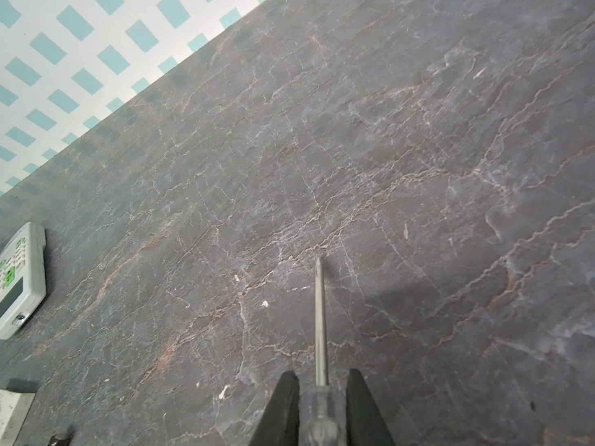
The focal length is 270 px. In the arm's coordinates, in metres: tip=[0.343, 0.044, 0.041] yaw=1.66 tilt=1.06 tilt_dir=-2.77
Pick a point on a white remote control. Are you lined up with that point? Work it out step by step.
White remote control: at (21, 287)
Spot straight below the gripper: (319, 389)
Gap right in the picture ≈ -0.334 m
Gap up in the picture ≈ 0.090 m
Picture right, in the arm's axes = (cos(yaw), sin(yaw)) = (cos(1.66), sin(1.66)) = (-0.089, 0.996)
Picture up, in the arm's axes = (-sin(yaw), cos(yaw)) = (-0.996, -0.089)
Move = gap right · picture right + gap up · picture up = -0.334 · (-0.089, 0.996) + 0.090 · (-0.996, -0.089) = (-0.060, -0.341) m
Target = tip + move = (0.343, 0.044) + (-0.060, -0.341) = (0.283, -0.297) m
Length of the move = √((-0.060)² + (-0.341)²) = 0.346 m
Lined up (within 0.02 m)? 0.346 ≥ 0.02, so no
